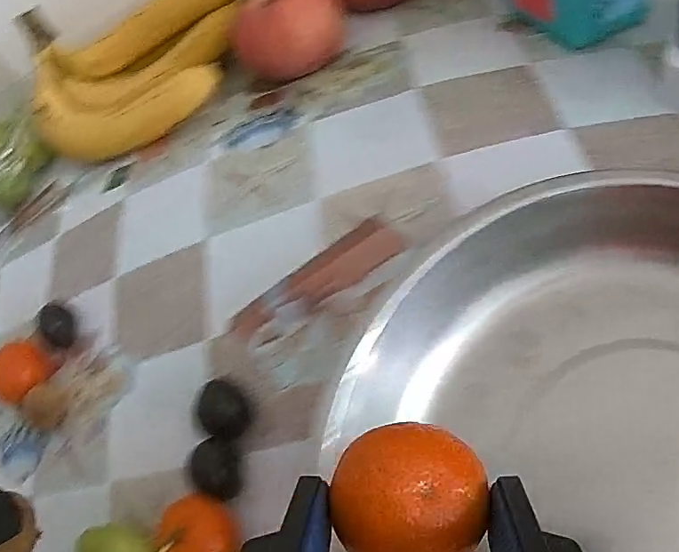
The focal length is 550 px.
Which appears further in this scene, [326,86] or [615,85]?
[326,86]

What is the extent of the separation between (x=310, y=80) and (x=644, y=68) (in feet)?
0.679

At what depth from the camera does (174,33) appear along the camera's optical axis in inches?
14.85

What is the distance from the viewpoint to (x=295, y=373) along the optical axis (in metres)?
0.239

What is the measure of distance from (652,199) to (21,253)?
416mm

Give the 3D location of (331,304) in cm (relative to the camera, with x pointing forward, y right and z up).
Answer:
(25.0, -0.4, -1.3)

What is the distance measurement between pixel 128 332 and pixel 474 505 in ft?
0.780

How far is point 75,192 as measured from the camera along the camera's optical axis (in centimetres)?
38.8

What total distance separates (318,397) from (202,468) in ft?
0.191

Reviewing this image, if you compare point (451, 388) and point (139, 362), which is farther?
point (139, 362)

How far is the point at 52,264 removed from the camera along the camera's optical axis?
0.352m

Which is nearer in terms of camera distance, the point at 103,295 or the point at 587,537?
the point at 587,537

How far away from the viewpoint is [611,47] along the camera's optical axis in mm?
279

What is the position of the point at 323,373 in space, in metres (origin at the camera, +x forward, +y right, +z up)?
(0.234, -0.007, -0.042)

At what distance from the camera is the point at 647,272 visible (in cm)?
20.0

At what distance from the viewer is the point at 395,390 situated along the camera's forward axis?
202 millimetres

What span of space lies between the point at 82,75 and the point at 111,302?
0.209 meters

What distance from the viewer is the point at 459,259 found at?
20.6 centimetres

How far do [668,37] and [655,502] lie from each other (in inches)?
10.77

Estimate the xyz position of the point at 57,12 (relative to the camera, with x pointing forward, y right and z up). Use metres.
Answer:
(0.413, -0.263, 0.248)

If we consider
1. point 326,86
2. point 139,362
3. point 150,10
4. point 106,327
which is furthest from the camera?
point 150,10

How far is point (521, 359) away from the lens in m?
0.204

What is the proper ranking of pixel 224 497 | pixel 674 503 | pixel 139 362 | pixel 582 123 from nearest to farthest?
pixel 674 503 → pixel 224 497 → pixel 582 123 → pixel 139 362
